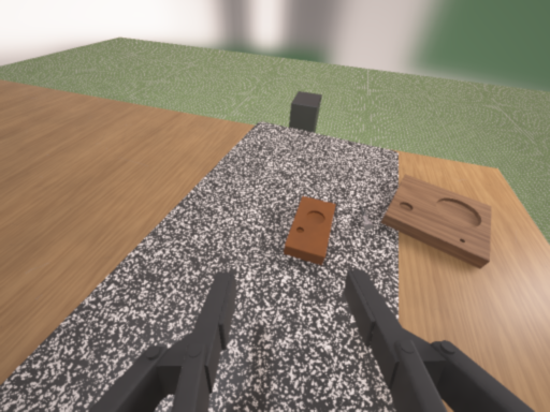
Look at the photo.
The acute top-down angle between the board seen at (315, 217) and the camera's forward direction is 15°.
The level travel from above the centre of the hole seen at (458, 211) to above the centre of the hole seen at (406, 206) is 6 cm.
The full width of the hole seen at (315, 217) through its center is 2 cm.
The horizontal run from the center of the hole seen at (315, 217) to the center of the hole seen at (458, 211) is 16 cm.
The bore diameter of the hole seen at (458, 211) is 5 cm.
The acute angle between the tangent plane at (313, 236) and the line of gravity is 90°.
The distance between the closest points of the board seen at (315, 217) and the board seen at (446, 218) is 5 cm.
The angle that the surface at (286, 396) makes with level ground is 0°.
